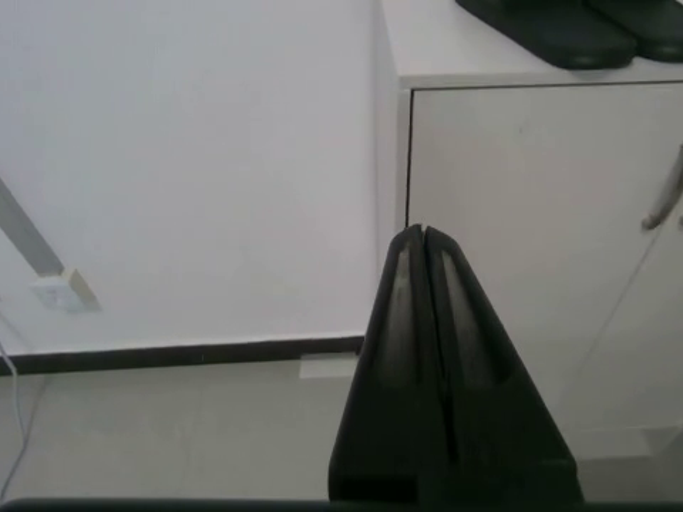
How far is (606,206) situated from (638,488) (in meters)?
0.65

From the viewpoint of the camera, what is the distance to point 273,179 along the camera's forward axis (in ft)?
2.14

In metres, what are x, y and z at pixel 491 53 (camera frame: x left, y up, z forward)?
(-0.101, 0.136, 0.304)

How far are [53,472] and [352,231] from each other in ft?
2.16

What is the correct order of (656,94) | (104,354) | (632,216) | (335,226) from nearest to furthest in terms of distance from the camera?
1. (656,94)
2. (632,216)
3. (335,226)
4. (104,354)

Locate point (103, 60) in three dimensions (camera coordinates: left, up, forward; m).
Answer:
(0.265, 0.220, 0.548)

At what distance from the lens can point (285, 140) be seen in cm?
60.9

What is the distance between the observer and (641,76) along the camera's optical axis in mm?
289

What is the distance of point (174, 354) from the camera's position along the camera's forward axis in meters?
0.91

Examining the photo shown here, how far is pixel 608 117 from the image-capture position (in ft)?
1.01

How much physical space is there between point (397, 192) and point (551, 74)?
0.13 m

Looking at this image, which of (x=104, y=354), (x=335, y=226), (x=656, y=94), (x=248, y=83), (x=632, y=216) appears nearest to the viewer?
(x=656, y=94)

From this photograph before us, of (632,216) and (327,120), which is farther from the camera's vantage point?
(327,120)

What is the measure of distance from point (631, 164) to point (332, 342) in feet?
2.15

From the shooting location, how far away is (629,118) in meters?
0.31

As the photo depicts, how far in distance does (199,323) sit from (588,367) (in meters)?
0.64

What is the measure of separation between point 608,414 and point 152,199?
720 millimetres

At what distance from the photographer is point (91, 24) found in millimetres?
524

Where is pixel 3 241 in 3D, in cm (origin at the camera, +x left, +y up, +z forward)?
(49.0, 2.2, 72.2)

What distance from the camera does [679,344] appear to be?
513mm

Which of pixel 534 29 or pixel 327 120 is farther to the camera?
pixel 327 120

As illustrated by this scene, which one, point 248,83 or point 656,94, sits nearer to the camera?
point 656,94

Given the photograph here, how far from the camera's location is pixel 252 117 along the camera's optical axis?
23.32 inches
